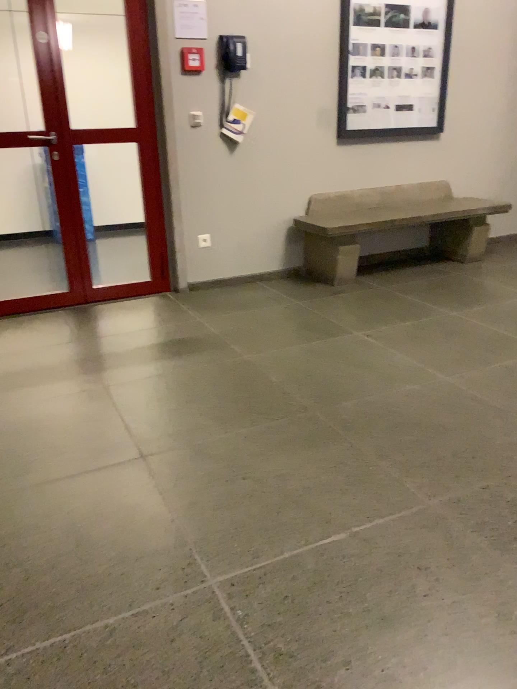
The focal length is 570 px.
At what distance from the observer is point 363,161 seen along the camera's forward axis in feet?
14.5

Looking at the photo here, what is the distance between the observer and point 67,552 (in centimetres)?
161

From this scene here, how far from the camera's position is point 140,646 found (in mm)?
1311

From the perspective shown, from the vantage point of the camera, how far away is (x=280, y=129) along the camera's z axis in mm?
4055

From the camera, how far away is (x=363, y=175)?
4473 millimetres

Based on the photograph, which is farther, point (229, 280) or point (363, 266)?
point (363, 266)

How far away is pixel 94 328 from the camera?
3426 mm

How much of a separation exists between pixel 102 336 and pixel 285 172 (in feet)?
6.08

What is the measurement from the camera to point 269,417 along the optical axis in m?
2.32

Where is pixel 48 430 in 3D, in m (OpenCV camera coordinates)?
(-0.83, 0.37, 2.27)

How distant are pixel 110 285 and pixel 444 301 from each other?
2.26 m

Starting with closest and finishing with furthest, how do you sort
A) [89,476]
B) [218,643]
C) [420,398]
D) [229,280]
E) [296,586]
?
1. [218,643]
2. [296,586]
3. [89,476]
4. [420,398]
5. [229,280]

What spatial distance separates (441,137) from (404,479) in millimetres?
3630

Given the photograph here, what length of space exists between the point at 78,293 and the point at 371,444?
7.96ft

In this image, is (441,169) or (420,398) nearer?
(420,398)

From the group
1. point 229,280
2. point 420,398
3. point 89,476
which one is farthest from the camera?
point 229,280

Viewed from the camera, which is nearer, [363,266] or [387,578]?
[387,578]

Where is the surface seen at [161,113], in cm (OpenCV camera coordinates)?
(-61, -143, 364)

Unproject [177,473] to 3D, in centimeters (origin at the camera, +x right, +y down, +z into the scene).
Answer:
(-27, 47, 196)

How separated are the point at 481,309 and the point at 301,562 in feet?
8.21

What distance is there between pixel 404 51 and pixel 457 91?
649 mm

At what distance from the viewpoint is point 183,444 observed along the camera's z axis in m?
2.15

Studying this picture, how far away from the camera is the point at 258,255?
430cm
